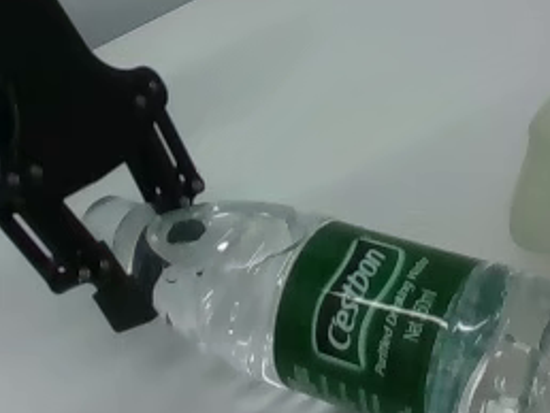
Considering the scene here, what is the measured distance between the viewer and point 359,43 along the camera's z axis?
710mm

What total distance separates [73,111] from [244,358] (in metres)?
0.105

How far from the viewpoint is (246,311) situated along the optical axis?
1.410ft

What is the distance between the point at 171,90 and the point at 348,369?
368mm

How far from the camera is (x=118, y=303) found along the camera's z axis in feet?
1.559

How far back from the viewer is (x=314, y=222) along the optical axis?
0.440 meters

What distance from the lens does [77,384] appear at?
534mm

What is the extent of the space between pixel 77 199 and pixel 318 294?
11.21 inches

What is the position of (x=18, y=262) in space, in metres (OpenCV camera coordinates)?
(-0.127, 0.028, 0.635)

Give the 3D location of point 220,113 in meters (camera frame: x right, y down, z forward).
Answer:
(-0.029, -0.050, 0.697)

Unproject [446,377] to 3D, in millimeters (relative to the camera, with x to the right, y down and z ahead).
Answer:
(50, 50, 386)

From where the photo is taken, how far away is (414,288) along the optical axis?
399 millimetres

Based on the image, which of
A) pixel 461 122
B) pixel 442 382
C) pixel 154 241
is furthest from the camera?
pixel 461 122

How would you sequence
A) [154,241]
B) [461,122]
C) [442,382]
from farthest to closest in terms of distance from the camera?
[461,122], [154,241], [442,382]

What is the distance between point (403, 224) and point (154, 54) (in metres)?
0.295

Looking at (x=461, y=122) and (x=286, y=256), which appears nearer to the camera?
(x=286, y=256)

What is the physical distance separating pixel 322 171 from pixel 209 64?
0.566 feet

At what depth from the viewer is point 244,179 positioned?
62.9cm

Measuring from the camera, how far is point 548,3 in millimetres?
675

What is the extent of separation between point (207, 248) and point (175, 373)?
87 millimetres

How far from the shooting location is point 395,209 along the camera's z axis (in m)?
0.562
